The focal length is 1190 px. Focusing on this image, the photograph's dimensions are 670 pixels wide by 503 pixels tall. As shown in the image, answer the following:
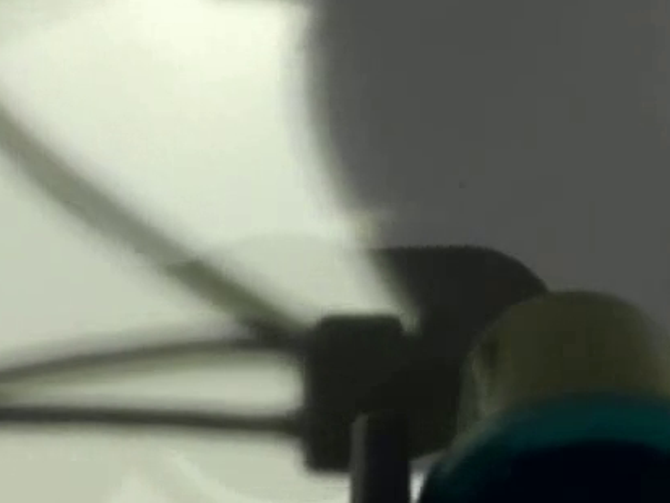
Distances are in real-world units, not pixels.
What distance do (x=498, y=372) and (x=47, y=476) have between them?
106 millimetres

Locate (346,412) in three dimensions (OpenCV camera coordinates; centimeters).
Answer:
(0.2, 3.1, 22.9)

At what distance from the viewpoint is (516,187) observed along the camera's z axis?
0.705 feet

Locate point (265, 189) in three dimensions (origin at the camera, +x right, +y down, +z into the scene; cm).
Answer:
(-1.3, -1.1, 21.8)

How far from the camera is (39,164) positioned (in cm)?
21.9

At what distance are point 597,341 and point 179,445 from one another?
3.76 inches

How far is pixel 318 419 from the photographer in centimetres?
23.0

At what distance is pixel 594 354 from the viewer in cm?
16.8

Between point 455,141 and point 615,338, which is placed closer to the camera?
point 615,338

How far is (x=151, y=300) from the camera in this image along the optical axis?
22.6 cm

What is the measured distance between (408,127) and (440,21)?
0.75 inches

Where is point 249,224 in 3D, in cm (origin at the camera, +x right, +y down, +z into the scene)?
(-1.6, -0.5, 22.0)

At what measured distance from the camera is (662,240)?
216 millimetres

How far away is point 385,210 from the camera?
0.218 metres

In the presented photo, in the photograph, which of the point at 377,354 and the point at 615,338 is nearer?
the point at 615,338

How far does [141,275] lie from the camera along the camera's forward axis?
224 mm

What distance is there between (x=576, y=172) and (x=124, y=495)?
0.358ft

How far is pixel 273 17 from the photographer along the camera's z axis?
20.9 centimetres

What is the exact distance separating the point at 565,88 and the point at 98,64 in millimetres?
82

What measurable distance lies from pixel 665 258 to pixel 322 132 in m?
0.067
